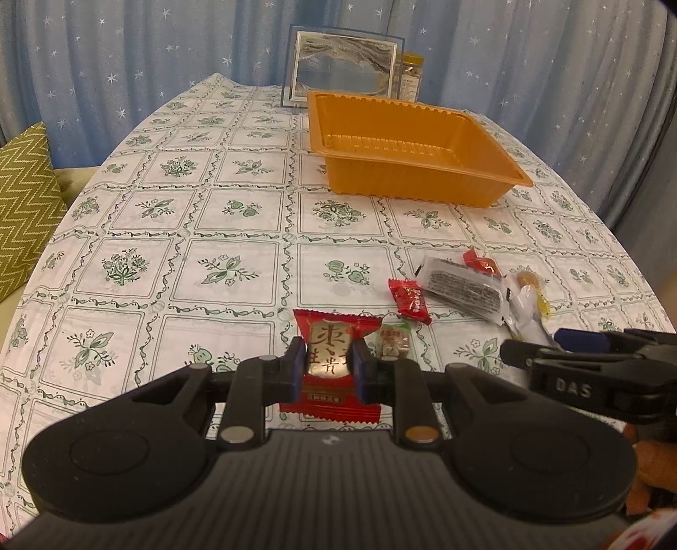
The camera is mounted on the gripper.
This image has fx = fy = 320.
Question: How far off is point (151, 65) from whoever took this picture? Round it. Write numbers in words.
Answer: sixty-two centimetres

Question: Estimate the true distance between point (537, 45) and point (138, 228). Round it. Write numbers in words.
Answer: one hundred twelve centimetres

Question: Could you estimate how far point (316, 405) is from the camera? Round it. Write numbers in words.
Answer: fourteen centimetres

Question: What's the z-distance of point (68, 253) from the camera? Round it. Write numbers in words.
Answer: twenty-four centimetres

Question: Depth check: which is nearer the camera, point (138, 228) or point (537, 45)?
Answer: point (138, 228)

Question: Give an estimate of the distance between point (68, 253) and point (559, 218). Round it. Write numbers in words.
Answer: sixty-four centimetres

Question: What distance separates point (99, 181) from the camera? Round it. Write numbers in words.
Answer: thirty-two centimetres

